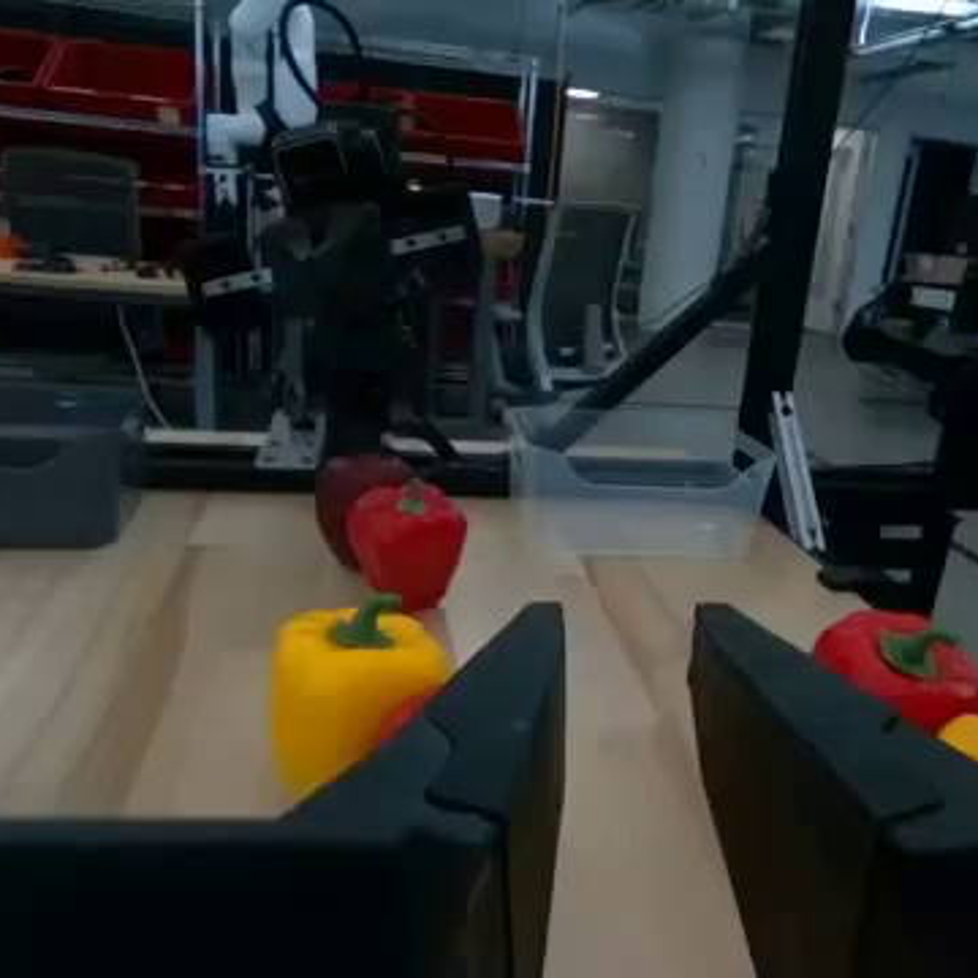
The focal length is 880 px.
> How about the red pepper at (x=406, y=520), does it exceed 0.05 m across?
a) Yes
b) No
a) Yes
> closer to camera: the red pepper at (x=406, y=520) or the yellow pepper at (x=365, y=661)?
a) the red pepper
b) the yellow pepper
b) the yellow pepper
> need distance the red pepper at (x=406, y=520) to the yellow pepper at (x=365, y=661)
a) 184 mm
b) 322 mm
a) 184 mm
